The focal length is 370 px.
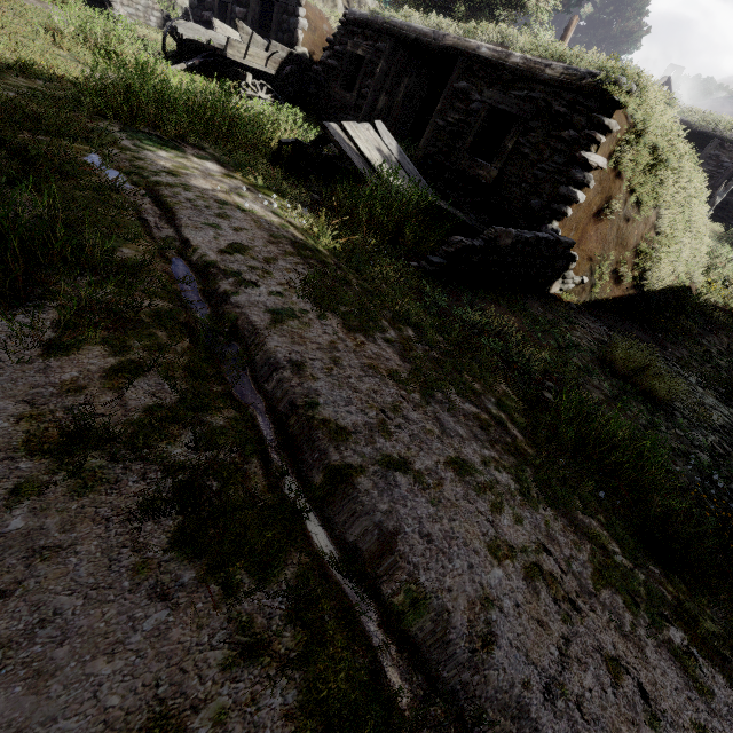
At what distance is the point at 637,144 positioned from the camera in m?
6.07

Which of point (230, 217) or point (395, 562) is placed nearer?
point (395, 562)

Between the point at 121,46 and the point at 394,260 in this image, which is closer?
the point at 394,260

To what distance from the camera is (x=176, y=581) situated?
132cm

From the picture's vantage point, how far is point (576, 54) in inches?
267

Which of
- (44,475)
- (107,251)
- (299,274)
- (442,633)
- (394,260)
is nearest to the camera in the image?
(44,475)

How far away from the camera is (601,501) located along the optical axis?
2.54m

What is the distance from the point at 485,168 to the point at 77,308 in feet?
23.7

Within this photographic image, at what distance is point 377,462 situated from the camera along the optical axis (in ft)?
6.82

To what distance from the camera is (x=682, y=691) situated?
66.7 inches

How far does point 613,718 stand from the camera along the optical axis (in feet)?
4.98

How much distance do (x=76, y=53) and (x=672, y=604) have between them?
997 centimetres

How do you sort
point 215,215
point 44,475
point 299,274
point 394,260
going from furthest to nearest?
point 394,260, point 215,215, point 299,274, point 44,475

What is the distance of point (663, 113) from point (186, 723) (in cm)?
968

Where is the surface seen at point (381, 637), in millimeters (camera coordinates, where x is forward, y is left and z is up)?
(1448, -61, -1070)

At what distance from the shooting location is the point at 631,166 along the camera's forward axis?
20.6 ft

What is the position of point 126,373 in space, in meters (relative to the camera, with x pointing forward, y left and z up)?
(1.89, 1.24, -0.04)

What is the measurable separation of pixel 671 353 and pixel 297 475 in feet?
24.8

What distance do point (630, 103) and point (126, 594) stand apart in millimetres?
7757

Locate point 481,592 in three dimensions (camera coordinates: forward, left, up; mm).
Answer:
(1726, -542, -1065)

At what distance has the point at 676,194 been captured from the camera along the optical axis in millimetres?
7141

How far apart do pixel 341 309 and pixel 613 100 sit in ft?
18.4
